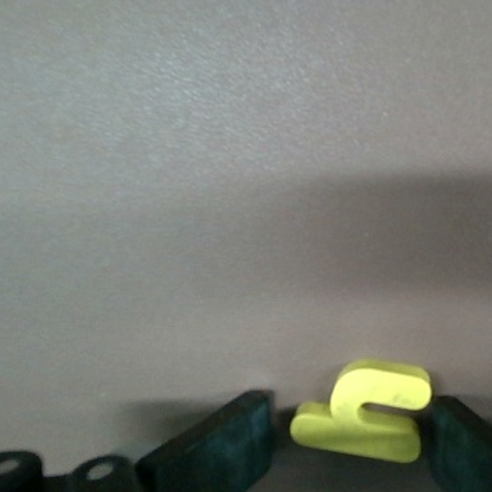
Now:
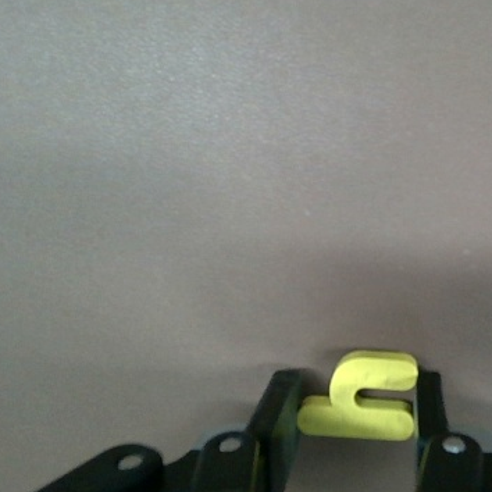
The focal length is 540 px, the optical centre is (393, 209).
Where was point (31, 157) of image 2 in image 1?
[182, 215]
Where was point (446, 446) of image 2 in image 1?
on the gripper
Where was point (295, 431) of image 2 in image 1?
on the gripper
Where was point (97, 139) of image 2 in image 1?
[251, 176]
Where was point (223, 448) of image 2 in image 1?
on the gripper
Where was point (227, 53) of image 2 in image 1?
[374, 38]
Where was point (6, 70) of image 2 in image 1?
[129, 124]
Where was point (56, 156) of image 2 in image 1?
[209, 207]
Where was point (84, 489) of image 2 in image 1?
on the gripper
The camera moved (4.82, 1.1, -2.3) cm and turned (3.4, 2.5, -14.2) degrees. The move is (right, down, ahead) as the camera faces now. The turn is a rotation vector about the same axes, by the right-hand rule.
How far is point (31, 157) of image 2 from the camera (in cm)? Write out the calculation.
Same point in image 1: (182, 215)
Lens distortion: too large to triangulate
Estimated depth ≈ 16.0 cm
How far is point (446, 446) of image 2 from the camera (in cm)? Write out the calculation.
Same point in image 1: it moves with the camera, so can't triangulate
Estimated depth ≈ 11.6 cm
